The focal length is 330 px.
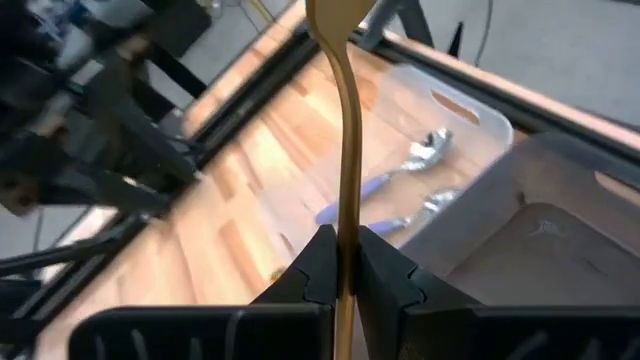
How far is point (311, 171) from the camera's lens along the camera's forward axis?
40.8 centimetres

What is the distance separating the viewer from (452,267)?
0.271 metres

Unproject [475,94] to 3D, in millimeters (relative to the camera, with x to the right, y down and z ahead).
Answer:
(159, -87, 324)

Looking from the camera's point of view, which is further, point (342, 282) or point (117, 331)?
point (342, 282)

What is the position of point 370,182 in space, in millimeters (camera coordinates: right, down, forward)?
(56, 1, 344)

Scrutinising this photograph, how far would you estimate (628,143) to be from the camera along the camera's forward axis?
0.237 m

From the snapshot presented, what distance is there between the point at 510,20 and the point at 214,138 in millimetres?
1430

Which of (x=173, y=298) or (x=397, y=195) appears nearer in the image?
(x=397, y=195)

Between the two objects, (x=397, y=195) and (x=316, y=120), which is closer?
(x=397, y=195)

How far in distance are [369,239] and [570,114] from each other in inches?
10.82

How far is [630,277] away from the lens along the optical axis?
0.704 feet

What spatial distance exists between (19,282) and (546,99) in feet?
2.899

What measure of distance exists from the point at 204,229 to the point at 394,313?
1.430ft

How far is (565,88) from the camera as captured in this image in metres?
1.116

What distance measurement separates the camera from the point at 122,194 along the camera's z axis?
0.580 feet

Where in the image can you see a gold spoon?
(346, 119)

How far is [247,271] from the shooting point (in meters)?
0.387

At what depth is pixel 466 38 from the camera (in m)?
1.446
